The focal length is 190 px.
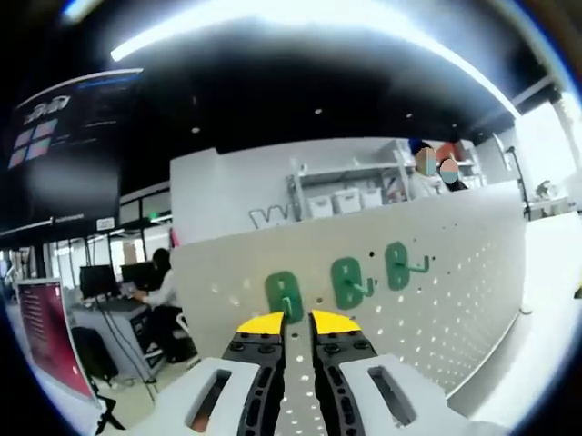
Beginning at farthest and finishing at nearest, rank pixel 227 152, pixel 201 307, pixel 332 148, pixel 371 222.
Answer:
pixel 332 148 → pixel 227 152 → pixel 371 222 → pixel 201 307

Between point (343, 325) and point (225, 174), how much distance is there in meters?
2.829

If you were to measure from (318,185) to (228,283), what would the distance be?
257.0 centimetres

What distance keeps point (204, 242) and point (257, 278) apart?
0.050 meters

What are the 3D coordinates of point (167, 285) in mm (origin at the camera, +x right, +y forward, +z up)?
(-1142, 1401, -571)

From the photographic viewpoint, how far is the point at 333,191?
2693 millimetres

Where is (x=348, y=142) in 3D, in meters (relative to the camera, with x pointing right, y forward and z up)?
(0.897, 2.928, 1.331)

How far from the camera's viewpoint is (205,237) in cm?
242.2

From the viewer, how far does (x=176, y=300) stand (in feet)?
4.629

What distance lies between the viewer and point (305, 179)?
7.405 ft

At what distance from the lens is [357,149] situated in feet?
9.632

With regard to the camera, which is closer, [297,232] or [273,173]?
[297,232]

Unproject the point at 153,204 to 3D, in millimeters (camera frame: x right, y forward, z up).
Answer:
(-2651, 2911, 328)

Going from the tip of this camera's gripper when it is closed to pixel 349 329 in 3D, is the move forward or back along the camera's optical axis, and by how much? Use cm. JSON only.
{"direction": "back", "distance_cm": 4.9}

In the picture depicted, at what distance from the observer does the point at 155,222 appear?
2889 millimetres

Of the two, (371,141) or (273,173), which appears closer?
(273,173)

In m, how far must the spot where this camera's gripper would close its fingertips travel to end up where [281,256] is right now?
0.032

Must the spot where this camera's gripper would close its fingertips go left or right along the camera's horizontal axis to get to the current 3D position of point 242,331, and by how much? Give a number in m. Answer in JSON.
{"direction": "left", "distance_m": 0.023}

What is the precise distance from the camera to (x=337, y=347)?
0.204ft

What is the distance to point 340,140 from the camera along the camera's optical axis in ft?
9.560

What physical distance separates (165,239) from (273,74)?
10.074 ft

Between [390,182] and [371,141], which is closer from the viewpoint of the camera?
[390,182]

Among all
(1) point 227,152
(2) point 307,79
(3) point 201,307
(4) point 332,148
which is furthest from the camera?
(4) point 332,148

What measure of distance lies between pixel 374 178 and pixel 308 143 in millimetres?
1161

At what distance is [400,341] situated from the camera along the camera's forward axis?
0.148 meters

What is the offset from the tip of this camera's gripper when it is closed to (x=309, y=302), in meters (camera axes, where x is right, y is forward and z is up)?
(0.014, 0.018, -0.012)

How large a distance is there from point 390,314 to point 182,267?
0.187 metres
